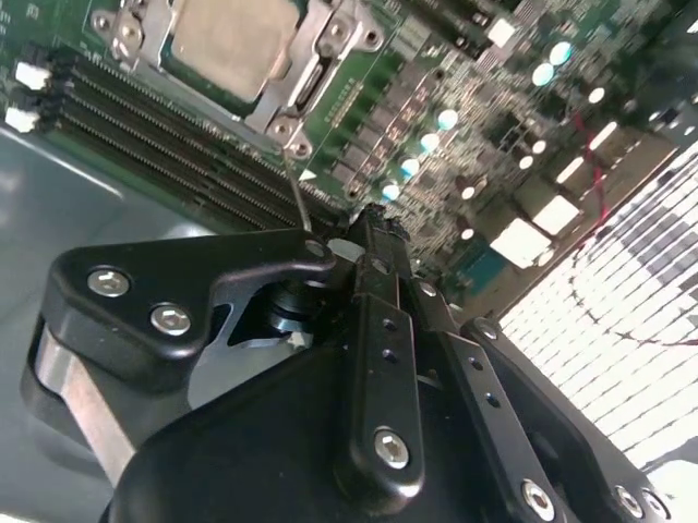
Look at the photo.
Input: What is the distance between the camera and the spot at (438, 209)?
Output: 215mm
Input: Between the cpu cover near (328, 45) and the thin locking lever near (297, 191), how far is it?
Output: 65mm
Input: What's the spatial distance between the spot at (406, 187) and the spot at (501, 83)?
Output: 61mm
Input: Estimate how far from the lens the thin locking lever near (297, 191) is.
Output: 207mm
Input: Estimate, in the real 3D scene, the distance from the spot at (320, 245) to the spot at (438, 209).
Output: 117mm
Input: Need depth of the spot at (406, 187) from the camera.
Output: 209mm
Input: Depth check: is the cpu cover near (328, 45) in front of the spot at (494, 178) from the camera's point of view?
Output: yes
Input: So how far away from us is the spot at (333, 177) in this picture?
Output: 204mm
